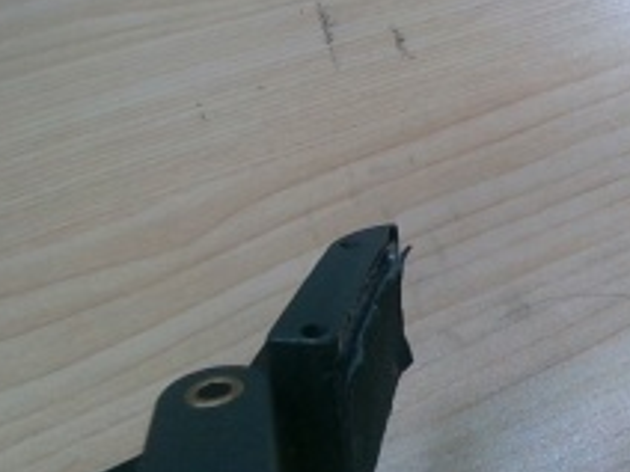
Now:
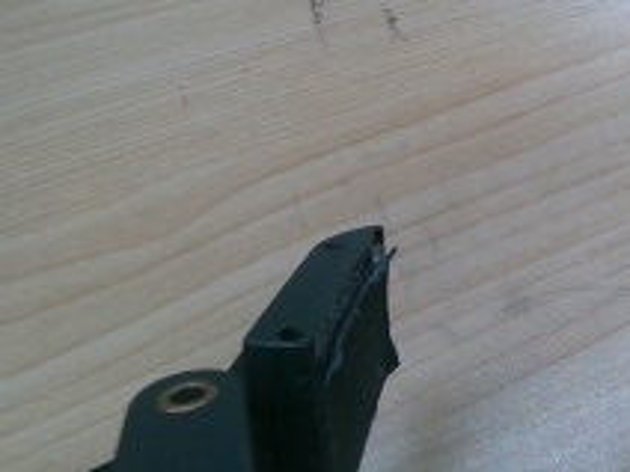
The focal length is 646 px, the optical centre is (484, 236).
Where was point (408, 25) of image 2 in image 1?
[416, 44]
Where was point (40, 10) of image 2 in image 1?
[65, 31]
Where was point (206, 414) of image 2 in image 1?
[232, 409]
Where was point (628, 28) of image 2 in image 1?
[626, 46]
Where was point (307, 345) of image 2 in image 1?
[330, 342]
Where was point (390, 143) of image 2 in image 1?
[399, 157]
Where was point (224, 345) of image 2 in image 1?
[242, 348]
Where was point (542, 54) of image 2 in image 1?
[544, 72]
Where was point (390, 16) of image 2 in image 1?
[398, 35]
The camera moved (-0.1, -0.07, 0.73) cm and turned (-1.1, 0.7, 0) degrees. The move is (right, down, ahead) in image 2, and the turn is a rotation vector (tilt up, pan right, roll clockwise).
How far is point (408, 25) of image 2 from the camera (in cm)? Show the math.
In image 1: (416, 44)
Lens distortion: small
Without the rotation = (416, 44) rotated by (1.1, -0.7, 0) degrees = (408, 30)
Parallax in y = 30 − 25 = 5 px, too small to triangulate
Depth ≈ 19.1 cm
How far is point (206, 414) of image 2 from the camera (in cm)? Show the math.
In image 1: (232, 409)
Lens distortion: small
Without the rotation = (232, 409) rotated by (1.1, -0.7, 0) degrees = (224, 397)
Parallax in x = 224 − 206 = 18 px
Pixels from centre = 224 − 484 = -260 px
Depth = (focal length × move right − pixels from centre × move ahead) / parallax = (646 × (-0.1) − (-260) × 0.73) / 18 = (-64.6 − (-189.8)) / 18 = 125.2 / 18 = 7.0 cm
